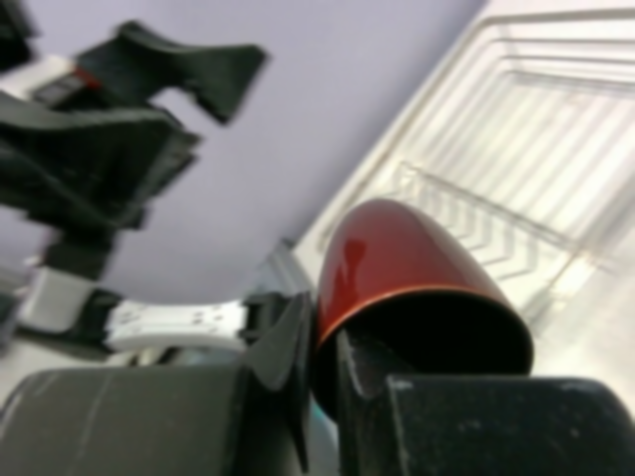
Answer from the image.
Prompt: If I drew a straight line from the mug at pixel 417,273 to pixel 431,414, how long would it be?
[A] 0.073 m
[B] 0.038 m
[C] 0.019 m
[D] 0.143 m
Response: A

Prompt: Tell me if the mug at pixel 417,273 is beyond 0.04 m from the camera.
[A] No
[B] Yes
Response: B

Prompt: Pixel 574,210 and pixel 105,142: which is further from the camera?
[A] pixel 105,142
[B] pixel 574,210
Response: B

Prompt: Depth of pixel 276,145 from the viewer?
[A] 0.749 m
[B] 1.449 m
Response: A

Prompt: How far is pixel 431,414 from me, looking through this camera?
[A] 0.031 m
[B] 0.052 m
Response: A

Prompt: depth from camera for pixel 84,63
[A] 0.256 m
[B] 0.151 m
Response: A

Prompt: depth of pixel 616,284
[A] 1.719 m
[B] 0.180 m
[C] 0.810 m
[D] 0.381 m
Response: D

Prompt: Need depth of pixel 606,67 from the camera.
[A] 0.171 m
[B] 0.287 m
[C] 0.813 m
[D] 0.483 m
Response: D

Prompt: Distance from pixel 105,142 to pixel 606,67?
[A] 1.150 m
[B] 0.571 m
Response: B

